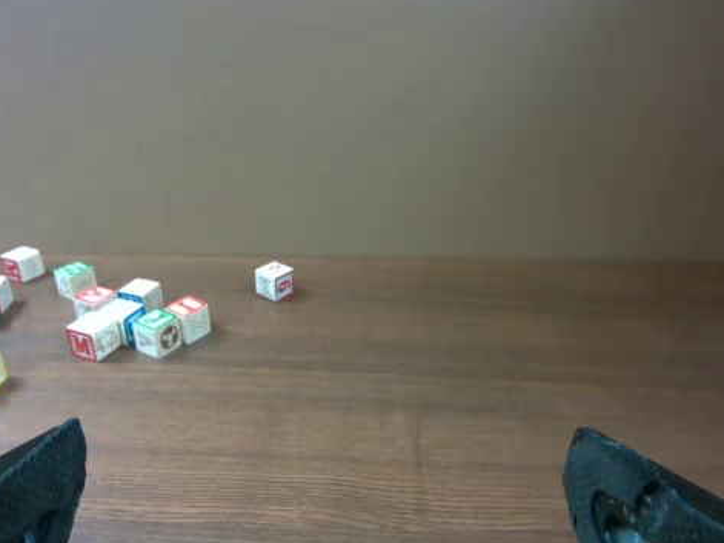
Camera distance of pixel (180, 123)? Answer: 56.3 cm from the camera.
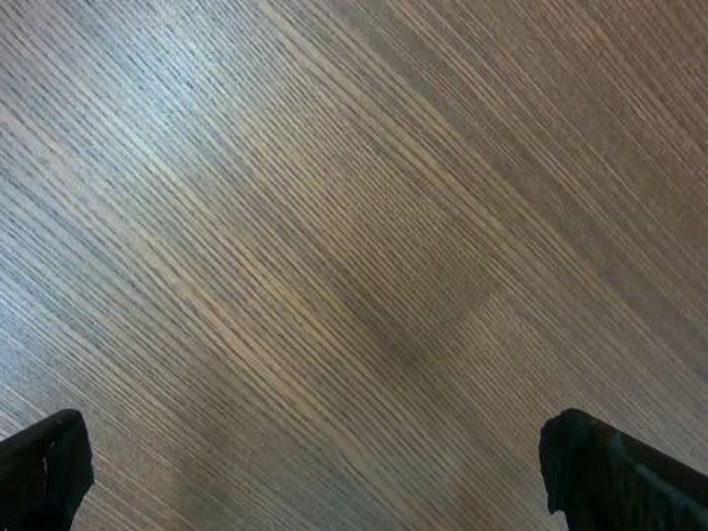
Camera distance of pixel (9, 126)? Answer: 16.4 cm from the camera.
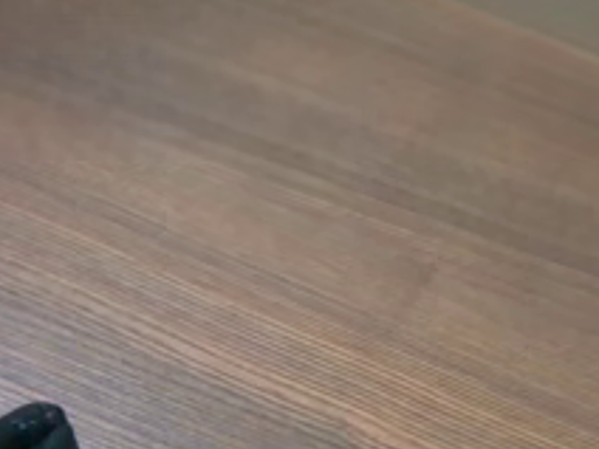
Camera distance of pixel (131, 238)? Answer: 37.2 cm from the camera.
